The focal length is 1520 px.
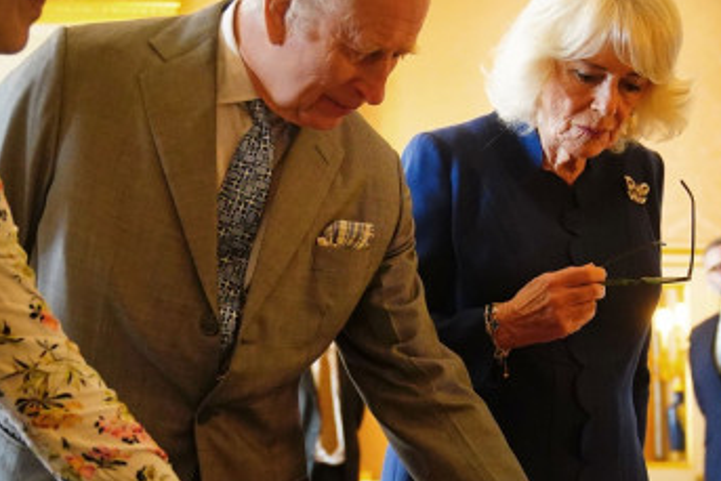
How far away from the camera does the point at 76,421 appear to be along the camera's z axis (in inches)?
49.2

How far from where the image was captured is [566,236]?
2.12 m

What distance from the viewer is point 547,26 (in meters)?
2.14

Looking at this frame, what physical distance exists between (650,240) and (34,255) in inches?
37.7

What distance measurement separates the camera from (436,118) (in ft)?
27.9

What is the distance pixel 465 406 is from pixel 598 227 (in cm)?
58

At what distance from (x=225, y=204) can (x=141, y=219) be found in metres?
0.11

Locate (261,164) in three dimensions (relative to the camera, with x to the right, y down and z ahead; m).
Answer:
(-0.11, -0.08, 1.69)

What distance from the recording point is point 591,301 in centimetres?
194

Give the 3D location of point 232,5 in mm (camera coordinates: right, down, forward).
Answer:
(-154, -281, 1817)

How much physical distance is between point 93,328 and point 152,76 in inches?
11.6

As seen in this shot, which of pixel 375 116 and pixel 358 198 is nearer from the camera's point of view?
pixel 358 198

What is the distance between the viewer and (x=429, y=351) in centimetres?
171

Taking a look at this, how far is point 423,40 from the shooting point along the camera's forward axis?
28.2 feet

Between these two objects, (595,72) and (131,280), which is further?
(595,72)

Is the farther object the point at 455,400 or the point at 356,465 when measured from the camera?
the point at 356,465

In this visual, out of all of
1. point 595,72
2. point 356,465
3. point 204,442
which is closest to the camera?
point 204,442

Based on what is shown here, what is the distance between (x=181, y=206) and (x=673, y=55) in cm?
86

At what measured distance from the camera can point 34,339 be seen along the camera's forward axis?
1261 millimetres

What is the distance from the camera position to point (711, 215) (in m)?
8.52

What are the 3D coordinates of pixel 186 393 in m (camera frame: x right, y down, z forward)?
(-0.18, 0.16, 1.58)

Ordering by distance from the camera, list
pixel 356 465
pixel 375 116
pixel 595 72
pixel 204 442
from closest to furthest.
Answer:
pixel 204 442 < pixel 595 72 < pixel 356 465 < pixel 375 116

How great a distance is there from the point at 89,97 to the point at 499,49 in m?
0.80
